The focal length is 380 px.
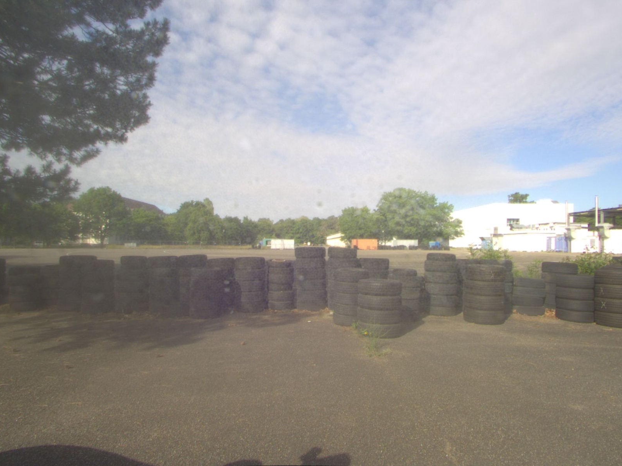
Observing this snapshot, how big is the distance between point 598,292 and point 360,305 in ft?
15.7

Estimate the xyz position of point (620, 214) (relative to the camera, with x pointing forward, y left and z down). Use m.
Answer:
(71.59, -55.04, -3.07)

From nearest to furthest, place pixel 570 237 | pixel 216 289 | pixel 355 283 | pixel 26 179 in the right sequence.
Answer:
pixel 355 283 < pixel 216 289 < pixel 26 179 < pixel 570 237

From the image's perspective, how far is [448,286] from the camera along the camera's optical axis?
25.2ft

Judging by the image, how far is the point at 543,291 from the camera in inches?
324

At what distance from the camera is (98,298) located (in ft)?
25.3

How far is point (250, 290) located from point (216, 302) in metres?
0.82

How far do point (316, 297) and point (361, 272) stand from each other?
59.4 inches

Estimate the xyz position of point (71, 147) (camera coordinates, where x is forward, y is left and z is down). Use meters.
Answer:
(9.29, 6.02, -2.08)

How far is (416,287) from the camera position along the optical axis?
7.10 meters

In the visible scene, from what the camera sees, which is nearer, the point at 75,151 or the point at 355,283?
the point at 355,283

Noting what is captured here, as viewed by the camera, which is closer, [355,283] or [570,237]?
[355,283]

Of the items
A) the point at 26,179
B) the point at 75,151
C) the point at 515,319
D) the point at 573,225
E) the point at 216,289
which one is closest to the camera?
the point at 216,289

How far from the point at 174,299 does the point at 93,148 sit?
214 inches

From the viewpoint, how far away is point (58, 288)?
327 inches

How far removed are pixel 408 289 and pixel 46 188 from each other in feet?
34.9

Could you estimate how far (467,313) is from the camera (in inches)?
285

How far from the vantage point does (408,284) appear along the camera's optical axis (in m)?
7.06

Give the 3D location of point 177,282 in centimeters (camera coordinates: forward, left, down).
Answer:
(798, 286, 103)

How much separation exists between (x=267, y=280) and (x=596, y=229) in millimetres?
82731

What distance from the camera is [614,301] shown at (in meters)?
7.31

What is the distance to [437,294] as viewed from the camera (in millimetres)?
7730

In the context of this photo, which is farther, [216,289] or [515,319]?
[515,319]
